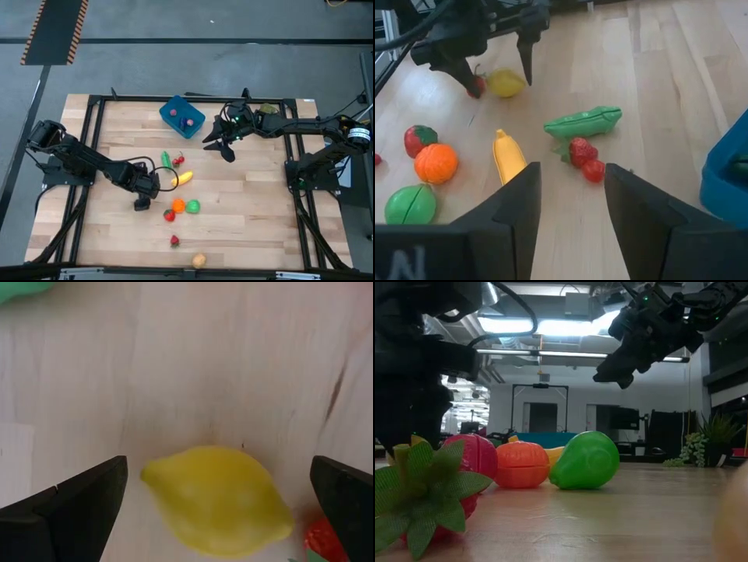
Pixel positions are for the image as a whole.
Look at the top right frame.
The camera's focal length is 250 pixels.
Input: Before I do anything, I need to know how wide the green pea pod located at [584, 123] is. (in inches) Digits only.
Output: 1.2
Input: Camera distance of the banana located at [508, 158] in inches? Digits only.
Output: 11.3
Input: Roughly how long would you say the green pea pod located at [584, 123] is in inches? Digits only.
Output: 3.4
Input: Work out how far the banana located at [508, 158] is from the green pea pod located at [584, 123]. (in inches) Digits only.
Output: 3.9
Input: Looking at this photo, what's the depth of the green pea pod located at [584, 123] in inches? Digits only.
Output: 11.8
